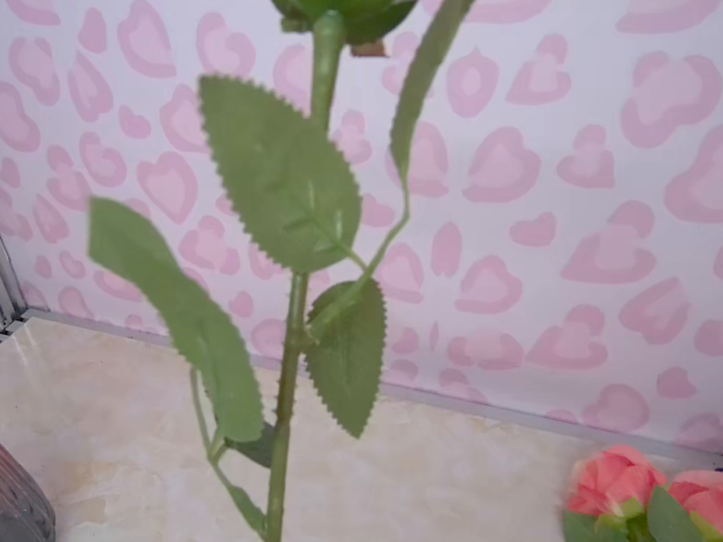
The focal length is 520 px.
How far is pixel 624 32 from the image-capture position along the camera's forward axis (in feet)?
1.386

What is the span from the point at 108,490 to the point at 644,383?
528 millimetres

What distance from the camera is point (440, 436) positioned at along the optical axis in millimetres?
534

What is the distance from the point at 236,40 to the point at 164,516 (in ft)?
1.338

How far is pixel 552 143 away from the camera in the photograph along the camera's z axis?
465 mm

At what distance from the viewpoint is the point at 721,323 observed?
499mm

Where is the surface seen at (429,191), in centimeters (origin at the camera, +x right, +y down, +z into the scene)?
(5.9, -6.5, 50.5)

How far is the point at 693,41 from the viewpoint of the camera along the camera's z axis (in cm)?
41.6

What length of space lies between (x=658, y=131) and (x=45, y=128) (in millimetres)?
595

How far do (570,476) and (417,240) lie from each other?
0.832 ft

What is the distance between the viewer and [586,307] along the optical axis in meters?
0.520

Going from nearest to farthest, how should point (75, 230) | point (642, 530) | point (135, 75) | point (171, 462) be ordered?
point (642, 530), point (171, 462), point (135, 75), point (75, 230)

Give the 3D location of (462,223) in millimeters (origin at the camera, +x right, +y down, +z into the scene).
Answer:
(90, -38, 512)

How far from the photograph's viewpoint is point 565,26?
0.428m

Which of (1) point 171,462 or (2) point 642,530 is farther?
(1) point 171,462

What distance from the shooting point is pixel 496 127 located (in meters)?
0.468

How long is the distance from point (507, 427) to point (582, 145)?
261 mm

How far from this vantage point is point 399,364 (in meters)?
0.601

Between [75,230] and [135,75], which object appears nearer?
[135,75]

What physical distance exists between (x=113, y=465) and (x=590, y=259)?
0.486m

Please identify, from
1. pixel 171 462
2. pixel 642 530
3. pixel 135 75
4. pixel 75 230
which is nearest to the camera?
pixel 642 530

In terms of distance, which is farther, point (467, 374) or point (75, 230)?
point (75, 230)

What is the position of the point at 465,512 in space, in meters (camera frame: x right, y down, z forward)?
(0.091, 0.203, 0.463)
